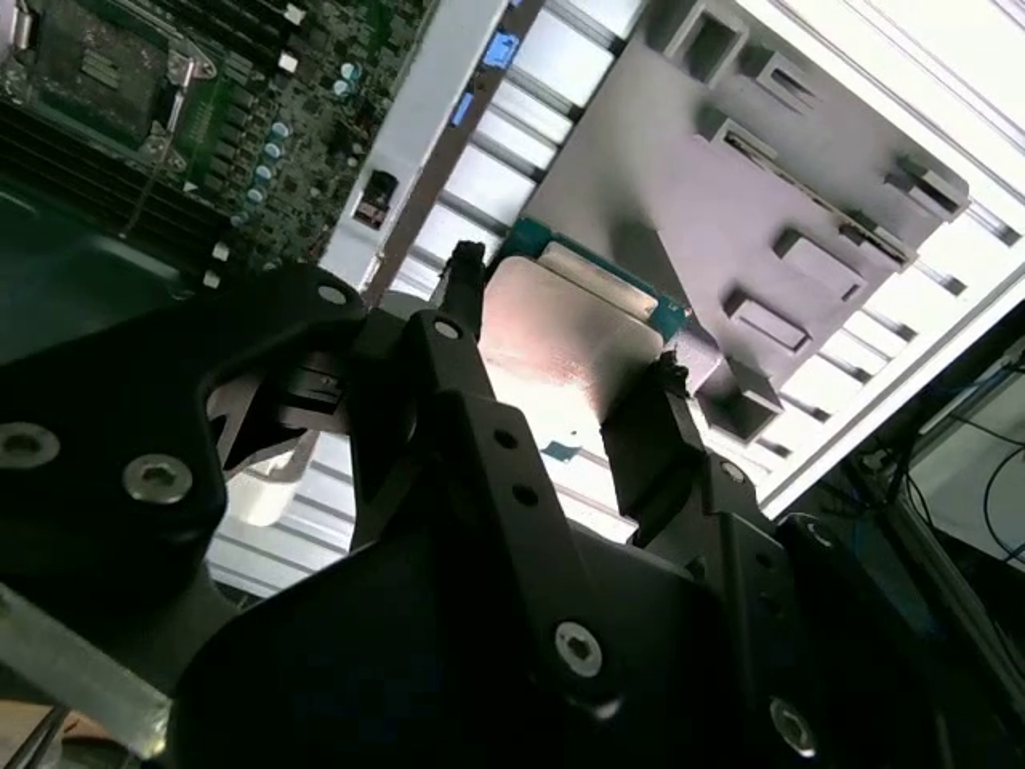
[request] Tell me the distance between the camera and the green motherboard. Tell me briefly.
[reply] About 340 mm.
